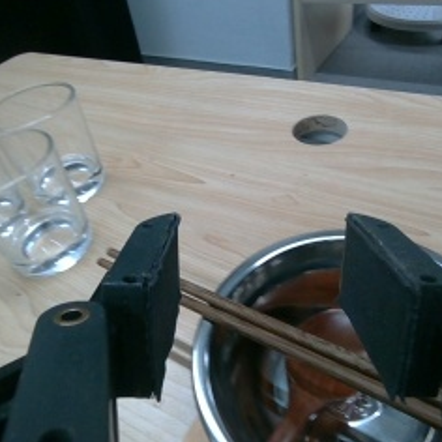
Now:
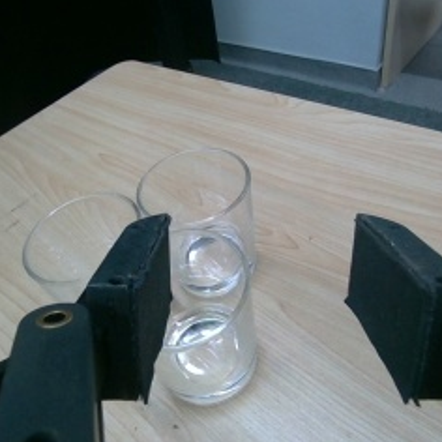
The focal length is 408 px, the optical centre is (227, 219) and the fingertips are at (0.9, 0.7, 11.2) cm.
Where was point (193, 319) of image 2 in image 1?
[42, 219]
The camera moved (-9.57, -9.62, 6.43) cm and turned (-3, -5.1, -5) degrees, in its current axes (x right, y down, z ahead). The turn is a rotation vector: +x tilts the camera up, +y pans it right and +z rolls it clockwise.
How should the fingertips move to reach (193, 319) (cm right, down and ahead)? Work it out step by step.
In image 1: (42, 219)
Lens distortion: small
With the camera's turn undone = (42, 219) rotated by (3, 5.1, 5) degrees = (85, 184)
Shift in y = 184 - 319 = -135 px
Pixels from centre = 184 - 219 = -35 px
Depth = (focal length · move down - pixels from centre · move ahead) / shift = (408 · (-9.62) - (-35) · 6.43) / (-135) = (-3924.96 - (-225.05)) / (-135) = -3699.91 / (-135) = 27.4 cm
Right of the camera = (x - centre x) · depth / focal length = (193 - 227) · 27.4 / 408 = -2.3 cm
Down from the camera = (y - centre y) · depth / focal length = (319 - 219) · 27.4 / 408 = 6.7 cm
Offset = (right, down, depth) - fingertips = (-2.3, 6.7, 27.4) - (0.9, 0.7, 11.2) = (-3.2, 6.0, 16.2) cm
Between the fingers? no
